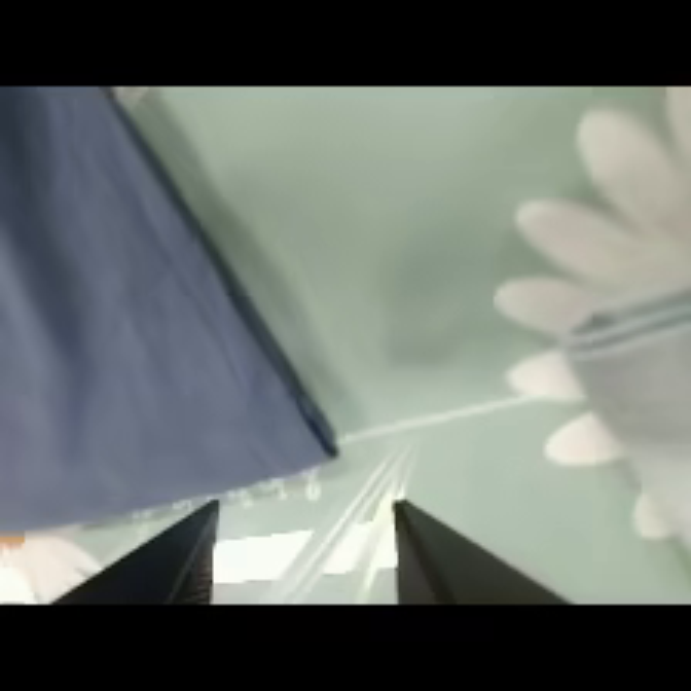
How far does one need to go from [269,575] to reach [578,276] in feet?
0.557

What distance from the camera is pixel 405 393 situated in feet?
0.695

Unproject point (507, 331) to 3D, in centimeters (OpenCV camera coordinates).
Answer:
(5.5, -1.4, 18.8)

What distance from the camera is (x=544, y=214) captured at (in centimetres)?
17.0

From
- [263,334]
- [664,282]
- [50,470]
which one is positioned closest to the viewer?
[664,282]

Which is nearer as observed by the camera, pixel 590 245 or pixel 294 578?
pixel 590 245

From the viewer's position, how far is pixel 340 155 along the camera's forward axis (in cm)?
18.4

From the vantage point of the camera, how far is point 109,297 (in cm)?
24.7

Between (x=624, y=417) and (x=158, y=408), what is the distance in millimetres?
157

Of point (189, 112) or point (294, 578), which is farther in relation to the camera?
point (294, 578)

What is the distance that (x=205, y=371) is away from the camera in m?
0.242

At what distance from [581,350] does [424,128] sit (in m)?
0.069

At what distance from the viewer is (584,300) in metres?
0.175

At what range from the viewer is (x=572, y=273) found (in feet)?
0.570

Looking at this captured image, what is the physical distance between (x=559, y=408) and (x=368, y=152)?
0.085m

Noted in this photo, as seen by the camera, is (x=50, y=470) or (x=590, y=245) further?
(x=50, y=470)

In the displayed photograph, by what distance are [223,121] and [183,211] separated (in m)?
0.034

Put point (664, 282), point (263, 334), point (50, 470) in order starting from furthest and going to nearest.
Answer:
point (50, 470), point (263, 334), point (664, 282)

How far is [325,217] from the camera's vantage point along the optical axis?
197 mm

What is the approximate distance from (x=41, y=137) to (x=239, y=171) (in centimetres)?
7.3

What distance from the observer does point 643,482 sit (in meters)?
0.190

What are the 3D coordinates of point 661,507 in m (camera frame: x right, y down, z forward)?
(0.097, 0.033, 0.191)

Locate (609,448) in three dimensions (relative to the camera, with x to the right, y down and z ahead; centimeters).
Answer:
(8.3, 1.7, 19.1)
